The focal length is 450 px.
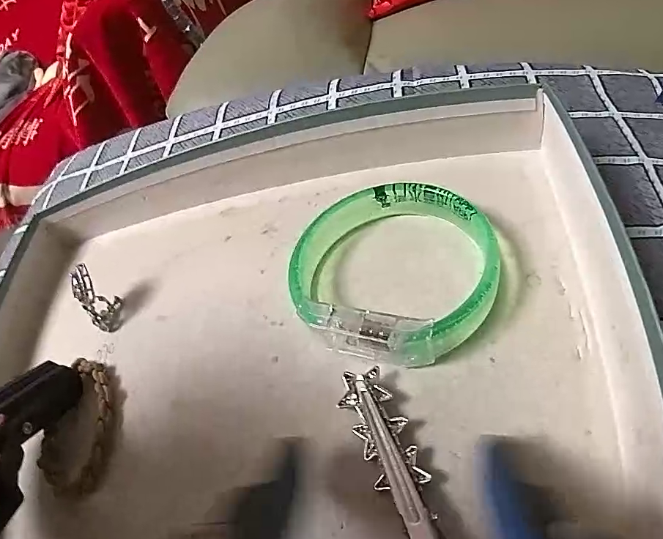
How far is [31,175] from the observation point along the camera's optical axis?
0.807 meters

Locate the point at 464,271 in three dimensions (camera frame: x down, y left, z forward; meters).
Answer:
(0.000, -0.048, 0.159)

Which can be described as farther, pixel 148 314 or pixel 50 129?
pixel 50 129

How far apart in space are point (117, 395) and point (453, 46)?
484 mm

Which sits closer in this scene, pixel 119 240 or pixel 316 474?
pixel 316 474

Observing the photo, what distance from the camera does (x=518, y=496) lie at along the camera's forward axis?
0.283ft

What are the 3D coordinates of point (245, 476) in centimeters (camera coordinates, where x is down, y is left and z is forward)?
(6.7, 3.0, 13.6)

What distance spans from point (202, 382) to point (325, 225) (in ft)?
0.250

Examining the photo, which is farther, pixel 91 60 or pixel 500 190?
pixel 91 60

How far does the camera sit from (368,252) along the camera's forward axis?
0.176 m

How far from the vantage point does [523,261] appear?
0.155 metres

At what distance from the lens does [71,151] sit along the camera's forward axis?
775mm

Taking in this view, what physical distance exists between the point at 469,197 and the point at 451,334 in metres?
0.071

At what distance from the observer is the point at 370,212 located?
181 millimetres

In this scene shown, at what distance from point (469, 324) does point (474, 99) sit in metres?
0.100

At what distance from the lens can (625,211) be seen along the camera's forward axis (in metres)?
0.157

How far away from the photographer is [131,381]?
6.90 inches
